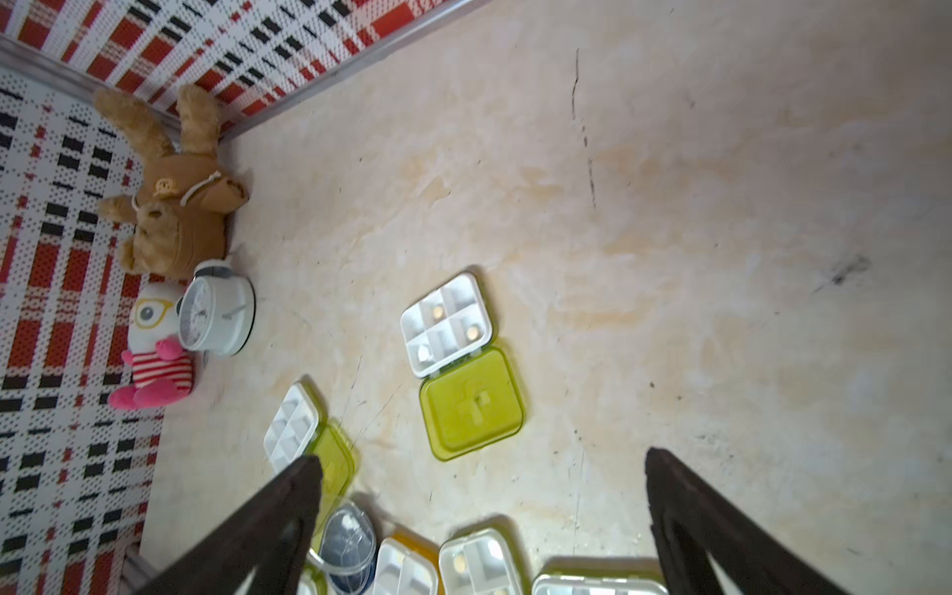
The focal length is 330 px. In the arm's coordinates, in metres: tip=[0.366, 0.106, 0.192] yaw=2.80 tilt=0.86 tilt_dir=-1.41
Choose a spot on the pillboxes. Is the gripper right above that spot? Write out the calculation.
Pillboxes: pixel (447, 325)
Spot straight below the gripper: (598, 426)
Gap right in the picture ≈ -0.126 m
Gap up in the picture ≈ 0.078 m
Picture right, in the arm's axes = (cos(yaw), sin(yaw)) = (cos(2.80), sin(2.80)) = (-0.942, 0.335)
Picture up, in the arm's axes = (-sin(yaw), cos(yaw)) = (-0.335, -0.942)
Move = gap right * picture right + gap up * picture up = -0.126 * (-0.942, 0.335) + 0.078 * (-0.335, -0.942) = (0.093, -0.116) m
New position = tip + move = (0.366, 0.106) + (0.093, -0.116) = (0.459, -0.010) m
Length of the move = sqrt(0.093^2 + (-0.116)^2) = 0.149 m
Lined up (within 0.02 m)? 0.149 >= 0.02, so no
